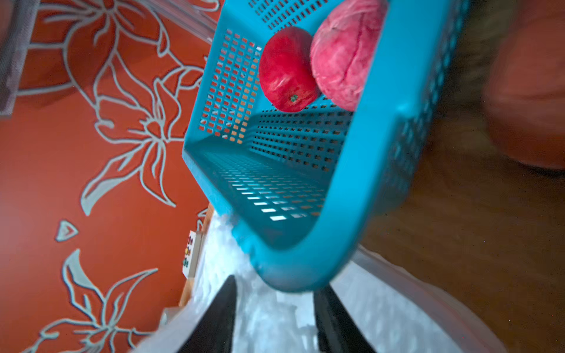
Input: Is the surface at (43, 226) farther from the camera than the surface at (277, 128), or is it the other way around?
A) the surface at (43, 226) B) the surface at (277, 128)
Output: A)
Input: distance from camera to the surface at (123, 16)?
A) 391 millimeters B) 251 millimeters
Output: A)
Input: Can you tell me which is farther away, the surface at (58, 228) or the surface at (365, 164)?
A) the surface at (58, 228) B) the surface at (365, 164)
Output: A)
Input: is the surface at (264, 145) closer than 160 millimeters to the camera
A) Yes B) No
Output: B)
